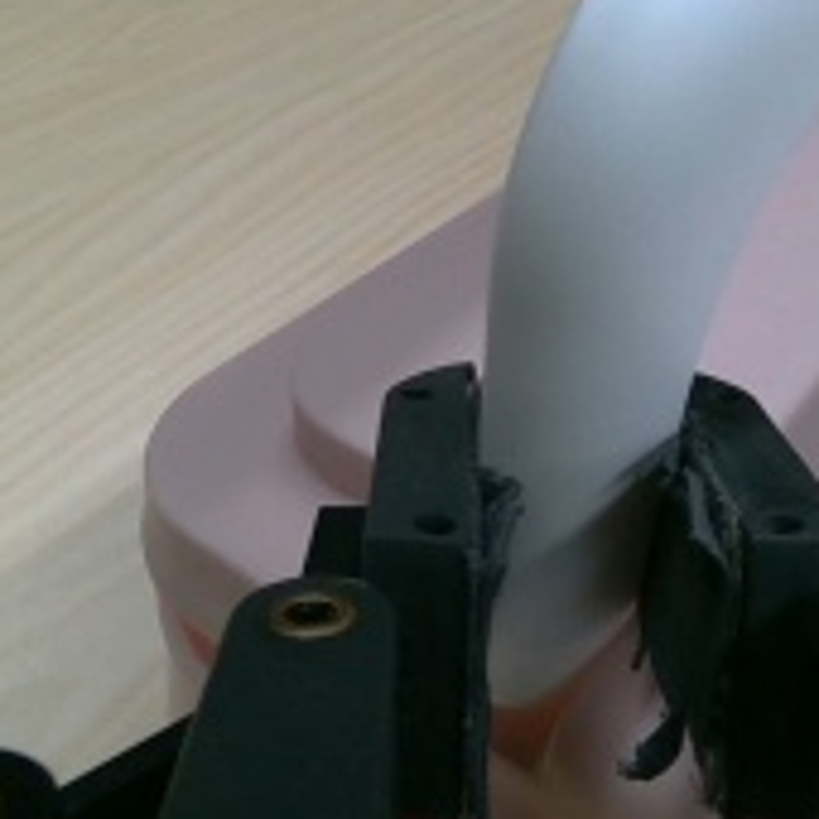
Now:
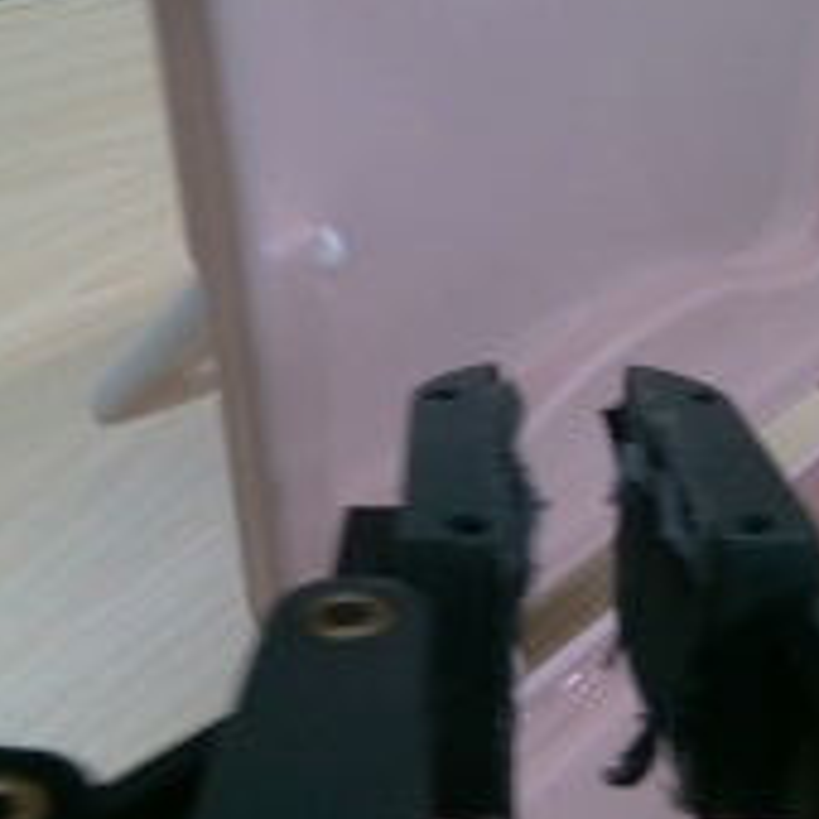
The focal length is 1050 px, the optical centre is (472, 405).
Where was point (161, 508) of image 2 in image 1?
[6, 344]
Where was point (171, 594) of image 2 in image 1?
[19, 427]
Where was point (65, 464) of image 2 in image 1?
out of view
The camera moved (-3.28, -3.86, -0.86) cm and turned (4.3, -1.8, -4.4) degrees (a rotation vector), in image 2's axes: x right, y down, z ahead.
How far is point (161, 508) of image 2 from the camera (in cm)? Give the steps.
Same point in image 1: (6, 344)
Lens distortion: small
With the camera's turn undone = (6, 344) rotated by (-4.3, 1.8, 4.4) degrees = (49, 389)
Disparity in y = 389 − 508 = -119 px
Pixels from centre = 389 − 405 = -16 px
Depth = (focal length × move down − pixels from centre × move ahead) ÷ disparity = (1050 × (-3.86) − (-16) × (-0.86)) ÷ (-119) = (-4053 − 13.76) ÷ (-119) = -4066.76 ÷ (-119) = 34.2 cm
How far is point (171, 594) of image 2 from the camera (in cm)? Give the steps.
Same point in image 1: (19, 427)
Lens distortion: small
With the camera's turn undone = (19, 427) rotated by (-4.3, 1.8, 4.4) degrees = (53, 472)
Disparity in y = 472 − 594 = -122 px
Pixels from centre = 472 − 405 = 67 px
Depth = (focal length × move down − pixels from centre × move ahead) ÷ disparity = (1050 × (-3.86) − 67 × (-0.86)) ÷ (-122) = (-4053 − (-57.62)) ÷ (-122) = -3995.38 ÷ (-122) = 32.7 cm
